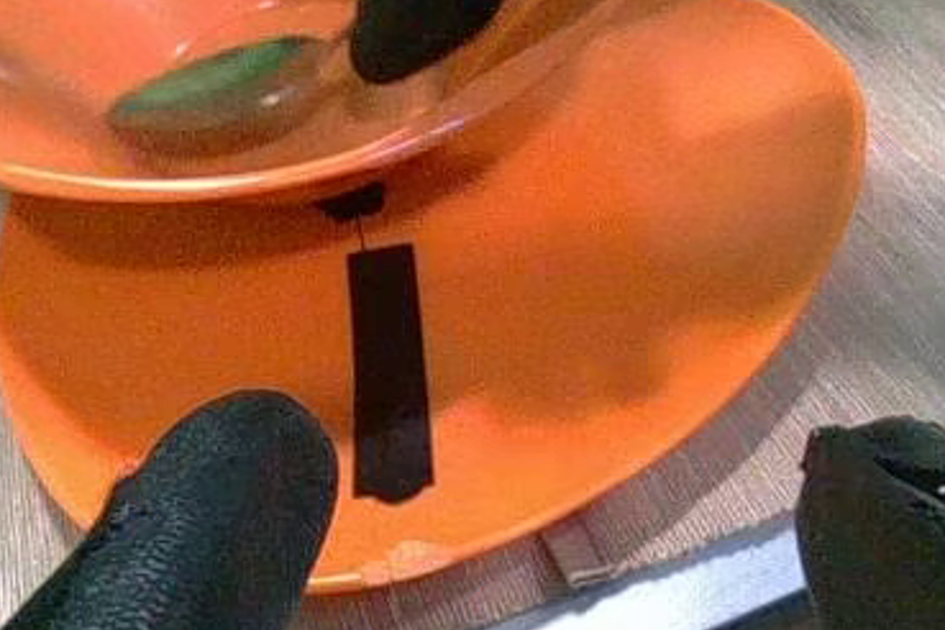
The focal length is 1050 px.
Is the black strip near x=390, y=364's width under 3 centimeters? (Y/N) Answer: Y.
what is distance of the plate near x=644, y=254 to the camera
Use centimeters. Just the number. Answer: 25.0
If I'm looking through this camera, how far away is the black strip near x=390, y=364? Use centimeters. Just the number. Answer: 24.0
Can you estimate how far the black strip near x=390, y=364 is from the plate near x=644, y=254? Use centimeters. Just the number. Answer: 6.6
